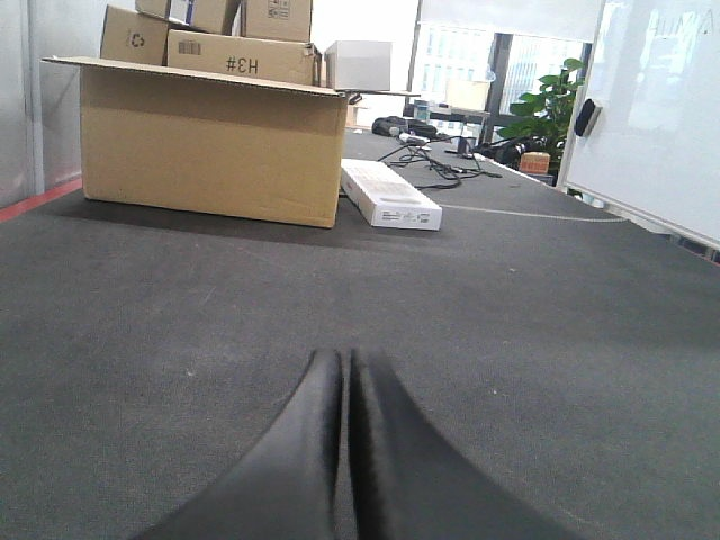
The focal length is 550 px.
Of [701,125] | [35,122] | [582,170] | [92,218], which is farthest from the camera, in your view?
[582,170]

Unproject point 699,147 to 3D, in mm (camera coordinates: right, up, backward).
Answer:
(771, 212, -1216)

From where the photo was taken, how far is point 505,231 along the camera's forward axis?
1.15 m

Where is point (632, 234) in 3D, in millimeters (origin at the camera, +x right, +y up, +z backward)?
(638, 22, -1239)

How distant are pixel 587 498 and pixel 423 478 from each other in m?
0.38

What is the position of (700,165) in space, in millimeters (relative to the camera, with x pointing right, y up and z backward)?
(767, 171, -1207)

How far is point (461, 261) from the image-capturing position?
91.2 centimetres

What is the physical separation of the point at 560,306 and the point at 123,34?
902mm

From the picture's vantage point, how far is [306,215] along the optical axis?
1.00m

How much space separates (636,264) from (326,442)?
3.465ft

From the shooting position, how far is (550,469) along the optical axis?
0.41 meters

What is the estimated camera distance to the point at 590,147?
169.3cm

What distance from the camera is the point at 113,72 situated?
36.63 inches

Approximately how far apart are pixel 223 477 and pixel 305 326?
0.54m

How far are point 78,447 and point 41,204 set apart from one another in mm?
714

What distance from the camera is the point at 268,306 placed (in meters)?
0.65

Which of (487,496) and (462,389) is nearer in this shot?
(487,496)

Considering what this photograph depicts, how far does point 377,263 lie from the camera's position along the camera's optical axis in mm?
848

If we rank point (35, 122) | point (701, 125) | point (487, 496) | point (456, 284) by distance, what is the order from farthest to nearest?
1. point (701, 125)
2. point (35, 122)
3. point (456, 284)
4. point (487, 496)

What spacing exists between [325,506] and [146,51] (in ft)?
3.78

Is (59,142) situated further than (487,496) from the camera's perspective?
Yes

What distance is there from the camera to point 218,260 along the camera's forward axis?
779 millimetres

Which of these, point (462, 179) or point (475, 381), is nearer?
point (475, 381)
